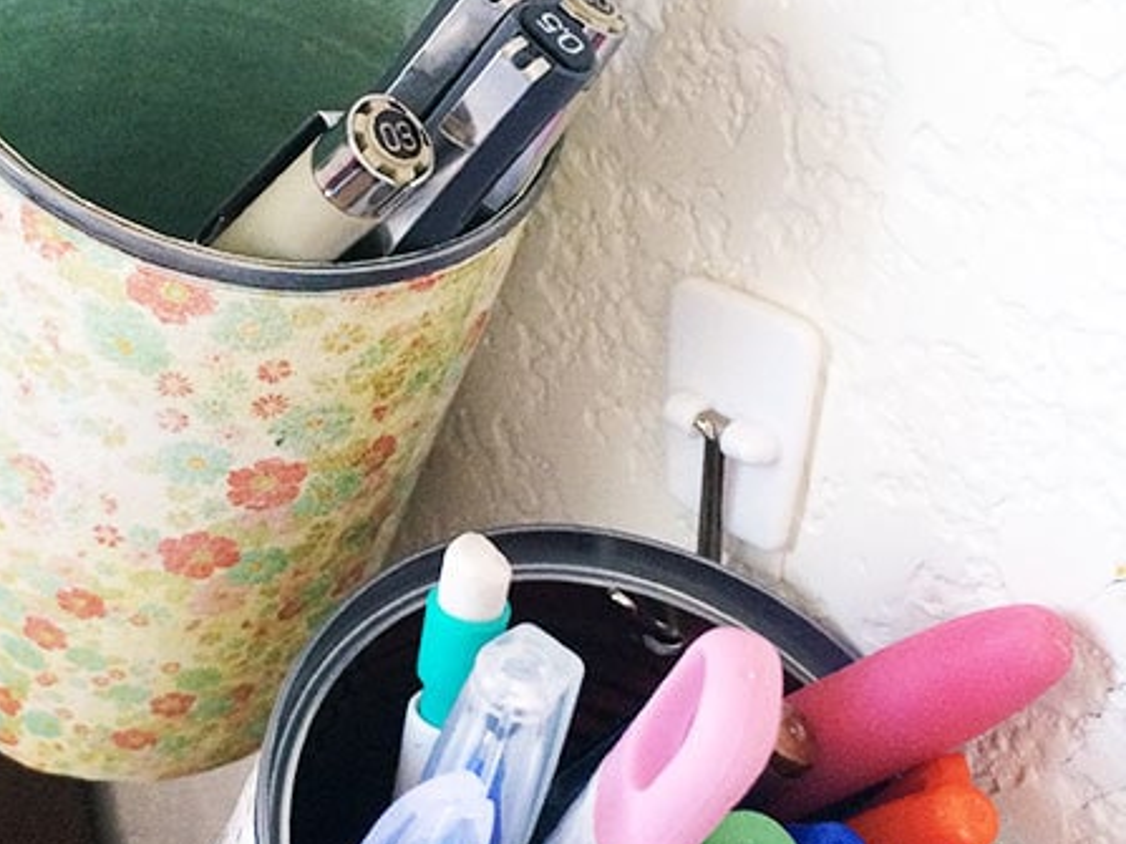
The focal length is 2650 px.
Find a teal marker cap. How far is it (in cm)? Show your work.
Position in the image: (459, 621)
Edges: (429, 721), (487, 537)
Span in pixels = √((487 - 429)² + (721 - 537)²) = 193 px
True span ≈ 2.0 cm
Depth = focal length × true span / span in pixels = 2650 × 2.0 / 193 = 27.5 cm
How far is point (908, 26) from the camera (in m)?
0.276
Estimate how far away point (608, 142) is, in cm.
32.1
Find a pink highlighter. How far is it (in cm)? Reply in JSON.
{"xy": [656, 794], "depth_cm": 25.9}
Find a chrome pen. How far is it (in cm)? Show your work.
Position in the image: (494, 122)
Edges: (394, 250), (573, 13)
Span in pixels = √((573 - 394)² + (250 - 13)²) = 297 px
True span ≈ 3.2 cm
Depth = focal length × true span / span in pixels = 2650 × 3.2 / 297 = 28.6 cm
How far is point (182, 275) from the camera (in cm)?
27.6
